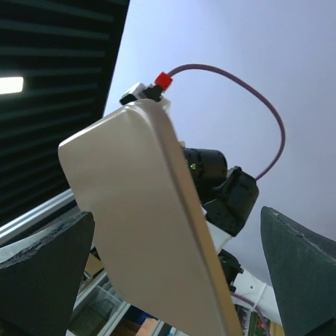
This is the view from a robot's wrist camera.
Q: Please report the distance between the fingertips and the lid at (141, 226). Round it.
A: roughly 3 in
